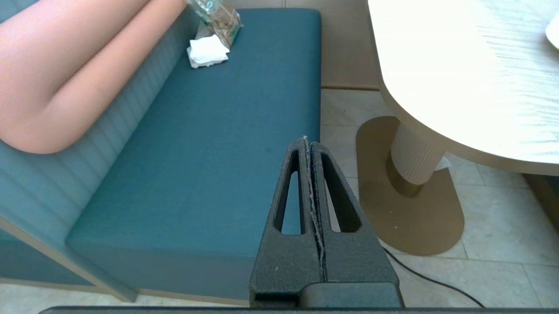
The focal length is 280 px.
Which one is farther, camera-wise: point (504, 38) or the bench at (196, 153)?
the bench at (196, 153)
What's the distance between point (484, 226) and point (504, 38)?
approx. 31.6 inches
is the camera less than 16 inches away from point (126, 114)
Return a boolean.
false
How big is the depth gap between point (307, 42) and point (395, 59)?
approx. 25.7 inches
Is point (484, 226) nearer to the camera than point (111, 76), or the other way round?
point (111, 76)
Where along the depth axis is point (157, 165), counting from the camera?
approx. 28.5 inches
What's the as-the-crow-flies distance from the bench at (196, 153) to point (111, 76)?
approx. 10.3 inches
